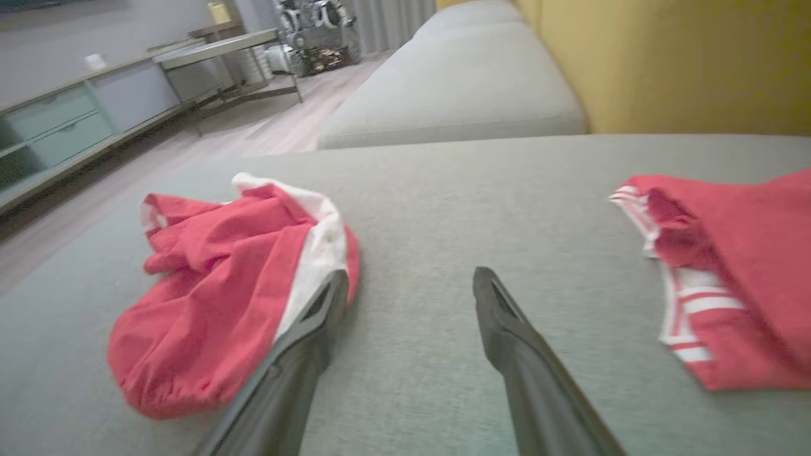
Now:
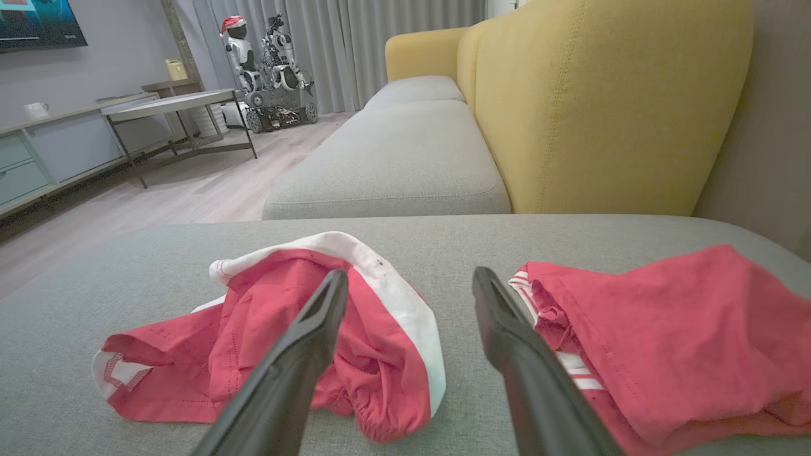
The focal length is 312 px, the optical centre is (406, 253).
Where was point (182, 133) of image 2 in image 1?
[230, 80]
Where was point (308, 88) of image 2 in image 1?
[351, 25]
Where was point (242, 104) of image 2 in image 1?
[285, 46]
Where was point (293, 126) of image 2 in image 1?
[336, 68]
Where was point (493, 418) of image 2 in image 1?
[601, 337]
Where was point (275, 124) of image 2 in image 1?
[318, 67]
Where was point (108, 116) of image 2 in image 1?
[160, 64]
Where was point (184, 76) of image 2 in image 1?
[227, 19]
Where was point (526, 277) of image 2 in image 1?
[633, 192]
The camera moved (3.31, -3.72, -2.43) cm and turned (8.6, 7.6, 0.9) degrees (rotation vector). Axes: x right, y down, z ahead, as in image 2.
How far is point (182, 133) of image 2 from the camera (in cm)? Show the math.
Same point in image 1: (230, 80)
Lens distortion: small
With the camera's turn undone = (230, 80) rotated by (-8.6, -7.6, -0.9) degrees = (184, 128)
Disparity in y = 128 - 133 = -5 px, too small to triangulate
Depth by eye ≈ 264.1 cm
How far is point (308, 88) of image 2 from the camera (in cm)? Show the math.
Same point in image 1: (351, 25)
Lens distortion: small
With the camera's turn undone = (351, 25) rotated by (-8.6, -7.6, -0.9) degrees = (311, 86)
Disparity in x = 311 - 308 = 3 px, too small to triangulate
Depth by eye ≈ 317.4 cm
